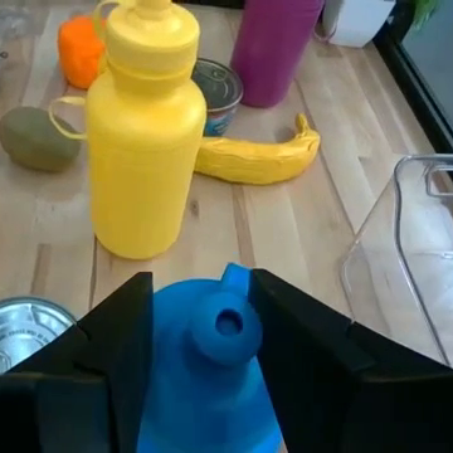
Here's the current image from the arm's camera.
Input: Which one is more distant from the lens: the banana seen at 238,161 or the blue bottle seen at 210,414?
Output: the banana
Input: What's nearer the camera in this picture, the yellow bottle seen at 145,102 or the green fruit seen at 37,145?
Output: the yellow bottle
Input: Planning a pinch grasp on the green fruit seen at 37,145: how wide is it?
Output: 4.5 cm
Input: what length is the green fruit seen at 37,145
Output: 6.6 cm
